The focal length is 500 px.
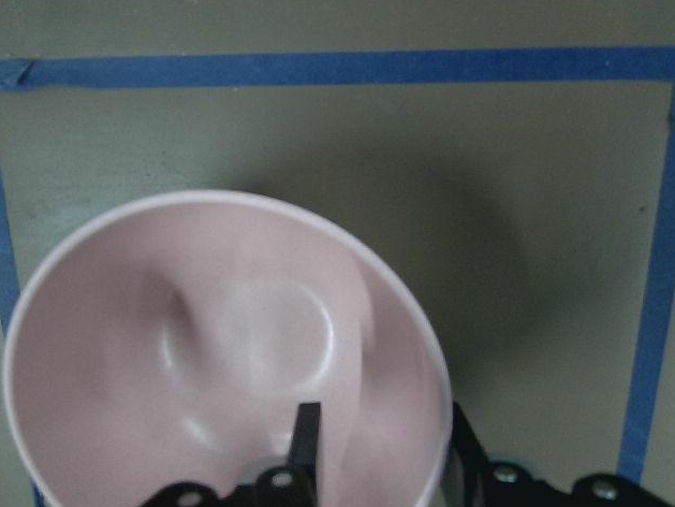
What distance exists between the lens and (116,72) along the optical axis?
0.168 m

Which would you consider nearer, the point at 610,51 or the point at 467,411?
the point at 610,51

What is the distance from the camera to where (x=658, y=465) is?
0.627 ft

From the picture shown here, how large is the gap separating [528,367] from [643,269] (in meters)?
0.053

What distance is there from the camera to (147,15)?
163 millimetres

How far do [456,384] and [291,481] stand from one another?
0.314 ft

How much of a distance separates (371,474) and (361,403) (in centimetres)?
2.5

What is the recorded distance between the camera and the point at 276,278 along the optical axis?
0.175m

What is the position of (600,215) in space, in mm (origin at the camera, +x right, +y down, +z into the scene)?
(89, -13, 168)

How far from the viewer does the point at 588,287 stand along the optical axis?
0.574ft

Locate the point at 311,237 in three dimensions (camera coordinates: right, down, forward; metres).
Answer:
(-0.008, -0.005, 0.160)

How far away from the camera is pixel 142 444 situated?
6.44 inches

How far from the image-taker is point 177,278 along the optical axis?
0.167m

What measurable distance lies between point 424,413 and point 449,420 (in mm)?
13

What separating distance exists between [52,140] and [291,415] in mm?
131

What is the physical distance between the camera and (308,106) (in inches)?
6.55

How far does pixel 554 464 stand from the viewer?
194mm

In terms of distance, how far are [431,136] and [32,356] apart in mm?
134

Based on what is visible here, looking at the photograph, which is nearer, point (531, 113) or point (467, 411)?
point (531, 113)

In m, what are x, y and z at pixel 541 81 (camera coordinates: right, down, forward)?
(0.065, -0.055, 0.159)
